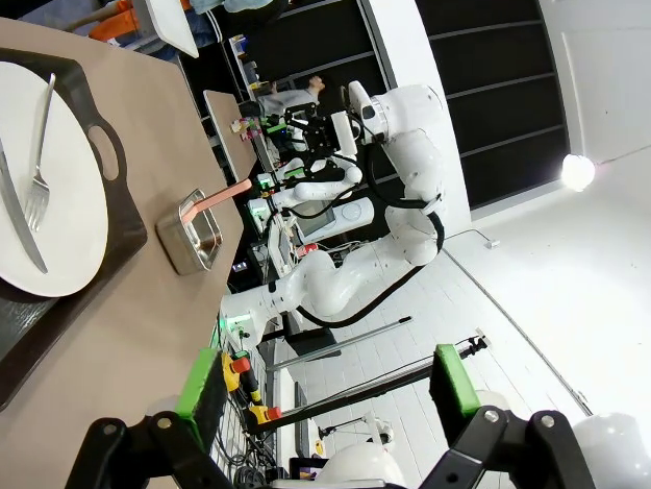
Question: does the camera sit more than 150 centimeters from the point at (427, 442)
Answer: Yes.

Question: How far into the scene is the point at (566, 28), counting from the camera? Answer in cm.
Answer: Approximately 412.6 centimeters.

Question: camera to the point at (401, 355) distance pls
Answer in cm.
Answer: Approximately 350.1 centimeters.

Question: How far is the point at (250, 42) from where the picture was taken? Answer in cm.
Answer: Approximately 446.1 centimeters.

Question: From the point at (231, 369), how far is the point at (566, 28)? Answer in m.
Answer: Approximately 6.076 meters.

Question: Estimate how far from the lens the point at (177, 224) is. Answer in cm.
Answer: Approximately 58.2 centimeters.

